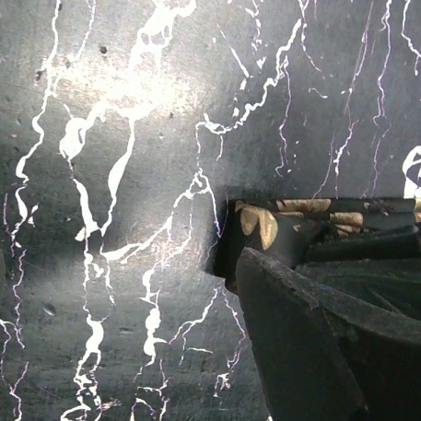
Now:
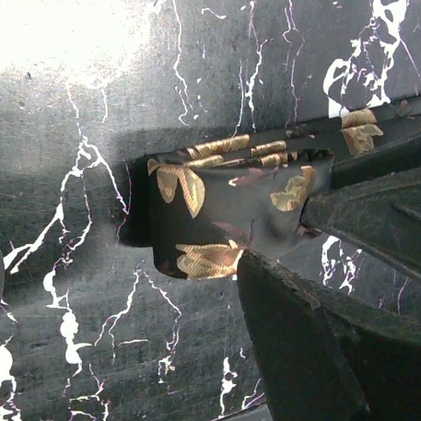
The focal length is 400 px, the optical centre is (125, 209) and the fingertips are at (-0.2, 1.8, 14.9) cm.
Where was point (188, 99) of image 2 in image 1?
[286, 155]
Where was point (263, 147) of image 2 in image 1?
[341, 215]
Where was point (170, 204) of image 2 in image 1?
[248, 236]
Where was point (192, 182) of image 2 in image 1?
[269, 222]
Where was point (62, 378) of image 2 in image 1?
[136, 364]
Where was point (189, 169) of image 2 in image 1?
[269, 212]
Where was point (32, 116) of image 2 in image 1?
[166, 145]
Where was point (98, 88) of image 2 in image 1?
[218, 134]
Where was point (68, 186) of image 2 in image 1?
[180, 204]
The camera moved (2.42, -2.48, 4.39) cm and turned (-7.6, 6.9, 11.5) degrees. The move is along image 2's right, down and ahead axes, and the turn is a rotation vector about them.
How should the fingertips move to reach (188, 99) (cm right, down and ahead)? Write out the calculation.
Same point in image 1: (286, 155)
Lens distortion: small
Corrected for the turn = (286, 155) rotated by (7.6, -6.9, -11.5) degrees = (218, 77)
Disparity in x = 218 − 188 = 30 px
Pixels from centre = 218 − 125 = 93 px
Depth = (focal length × move right − pixels from centre × move ahead) / disparity = (400 × 2.42 − 93 × 4.39) / 30 = (968 − 408.27) / 30 = 559.73 / 30 = 18.7 cm
Right of the camera = (x − centre x) × depth / focal length = (188 − 125) × 18.7 / 400 = 2.9 cm
Down from the camera = (y − centre y) × depth / focal length = (99 − 209) × 18.7 / 400 = -5.1 cm
Offset = (right, down, depth) − fingertips = (2.9, -5.1, 18.7) − (-0.2, 1.8, 14.9) = (3.1, -6.9, 3.8) cm
If I closed now, would that point be between the fingertips? no
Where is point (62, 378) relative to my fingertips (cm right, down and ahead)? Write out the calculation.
Same point in image 1: (136, 364)
Lens distortion: small
Corrected for the turn = (136, 364) rotated by (7.6, -6.9, -11.5) degrees = (113, 306)
Disparity in y = 306 − 378 = -72 px
Pixels from centre = 306 − 209 = 97 px
Depth = (focal length × move down − pixels from centre × move ahead) / disparity = (400 × (-2.48) − 97 × 4.39) / (-72) = (-992 − 425.83) / (-72) = -1417.83 / (-72) = 19.7 cm
Right of the camera = (x − centre x) × depth / focal length = (62 − 125) × 19.7 / 400 = -3.1 cm
Down from the camera = (y − centre y) × depth / focal length = (378 − 209) × 19.7 / 400 = 8.3 cm
Offset = (right, down, depth) − fingertips = (-3.1, 8.3, 19.7) − (-0.2, 1.8, 14.9) = (-2.9, 6.5, 4.8) cm
If I closed now, would that point be between the fingertips? no
